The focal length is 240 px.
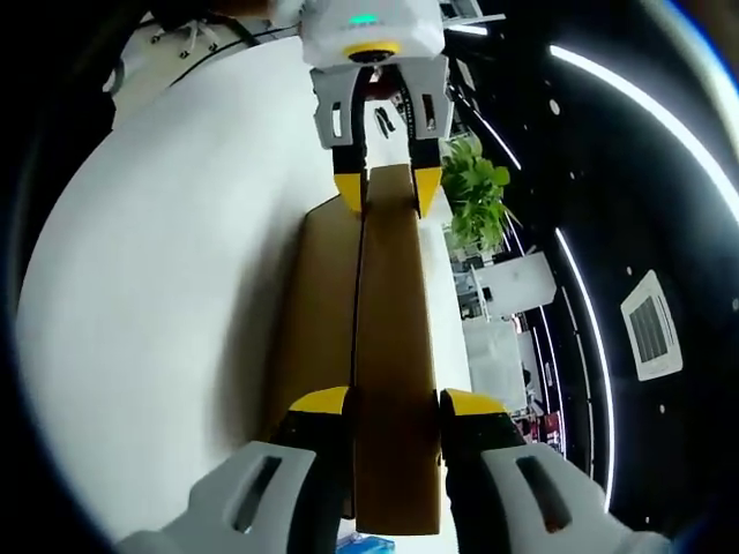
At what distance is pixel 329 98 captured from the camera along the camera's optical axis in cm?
13.2

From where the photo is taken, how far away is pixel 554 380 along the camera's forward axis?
4.326 meters

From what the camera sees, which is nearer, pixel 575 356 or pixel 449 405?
pixel 449 405

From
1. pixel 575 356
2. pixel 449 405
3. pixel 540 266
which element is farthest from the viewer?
pixel 540 266

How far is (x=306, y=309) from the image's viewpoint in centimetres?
17.5

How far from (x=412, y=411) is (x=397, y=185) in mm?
186

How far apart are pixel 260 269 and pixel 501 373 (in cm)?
111.9

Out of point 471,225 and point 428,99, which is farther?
point 471,225

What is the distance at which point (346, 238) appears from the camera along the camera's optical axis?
0.197m

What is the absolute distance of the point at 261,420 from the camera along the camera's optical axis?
0.152 m

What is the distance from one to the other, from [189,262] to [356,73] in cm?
17.8

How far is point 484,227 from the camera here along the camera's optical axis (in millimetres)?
680

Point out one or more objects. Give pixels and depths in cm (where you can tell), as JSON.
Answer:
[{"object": "counter", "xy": [162, 300]}, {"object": "lid", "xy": [393, 346], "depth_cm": 12.4}, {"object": "green leafy plant", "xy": [479, 196], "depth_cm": 63.4}]

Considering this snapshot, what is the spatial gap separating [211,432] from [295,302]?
12.6 cm

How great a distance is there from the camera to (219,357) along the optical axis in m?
0.142

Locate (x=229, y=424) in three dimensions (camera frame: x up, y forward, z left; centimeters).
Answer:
(-10.4, 12.7, 11.4)

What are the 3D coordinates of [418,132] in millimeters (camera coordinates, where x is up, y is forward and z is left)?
(111, 156, -24)

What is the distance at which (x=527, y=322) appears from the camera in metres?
5.086
